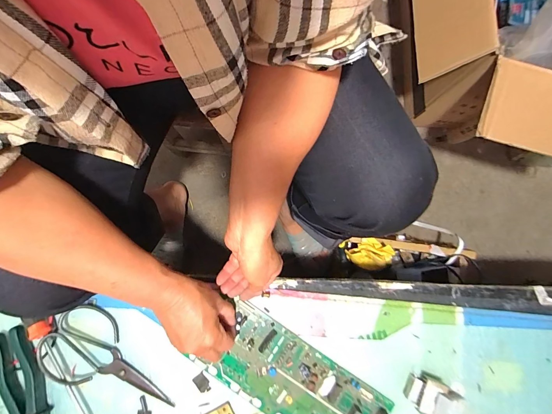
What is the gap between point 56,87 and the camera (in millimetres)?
185

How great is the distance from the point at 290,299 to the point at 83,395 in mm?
327

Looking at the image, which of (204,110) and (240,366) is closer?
(204,110)

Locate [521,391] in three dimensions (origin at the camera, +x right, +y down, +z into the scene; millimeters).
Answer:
(358, 270, 414)

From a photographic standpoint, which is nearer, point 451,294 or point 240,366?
point 240,366

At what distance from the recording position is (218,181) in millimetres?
744

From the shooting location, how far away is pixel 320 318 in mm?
416

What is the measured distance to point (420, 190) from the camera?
29.2 cm

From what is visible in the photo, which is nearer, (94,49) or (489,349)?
(94,49)

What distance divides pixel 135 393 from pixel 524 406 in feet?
1.846

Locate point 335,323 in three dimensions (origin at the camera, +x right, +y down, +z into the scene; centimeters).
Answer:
(8.8, 17.5, 41.6)

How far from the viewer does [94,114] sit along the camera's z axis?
212 millimetres

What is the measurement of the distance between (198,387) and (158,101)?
0.428 m

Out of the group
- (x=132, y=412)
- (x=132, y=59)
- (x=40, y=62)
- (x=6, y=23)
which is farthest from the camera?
(x=132, y=412)

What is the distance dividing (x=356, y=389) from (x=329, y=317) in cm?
10.2

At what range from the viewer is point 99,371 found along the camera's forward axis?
14.91 inches

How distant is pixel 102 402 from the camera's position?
15.23 inches

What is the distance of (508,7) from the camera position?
1.760 feet

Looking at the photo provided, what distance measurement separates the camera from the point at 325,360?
1.318 ft

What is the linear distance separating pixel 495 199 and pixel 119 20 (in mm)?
913

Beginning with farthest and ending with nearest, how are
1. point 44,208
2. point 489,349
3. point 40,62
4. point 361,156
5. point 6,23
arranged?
point 489,349 → point 361,156 → point 44,208 → point 40,62 → point 6,23

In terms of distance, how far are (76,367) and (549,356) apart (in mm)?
695

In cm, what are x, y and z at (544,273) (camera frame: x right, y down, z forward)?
(68.4, 17.0, 73.1)
